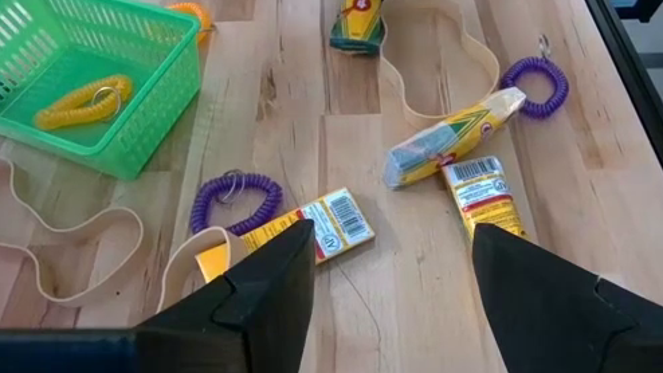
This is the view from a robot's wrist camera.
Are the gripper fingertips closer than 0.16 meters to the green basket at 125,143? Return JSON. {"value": false}
